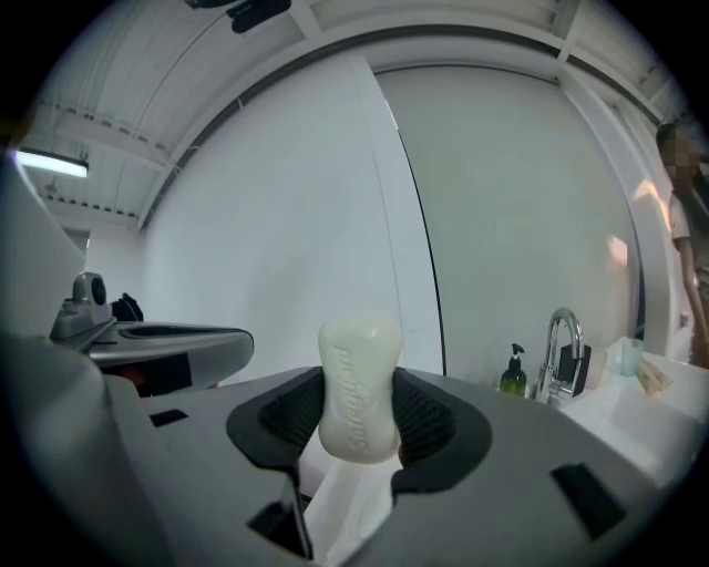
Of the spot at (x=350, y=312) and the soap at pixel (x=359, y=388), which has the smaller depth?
The soap at pixel (x=359, y=388).

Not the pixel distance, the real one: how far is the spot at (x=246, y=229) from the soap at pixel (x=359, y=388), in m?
0.758m.

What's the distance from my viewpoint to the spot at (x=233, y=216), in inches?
25.9in.

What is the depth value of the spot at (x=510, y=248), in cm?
48.9cm.

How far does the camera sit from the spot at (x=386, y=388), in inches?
3.8in.

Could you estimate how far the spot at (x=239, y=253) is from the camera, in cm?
62.3cm.

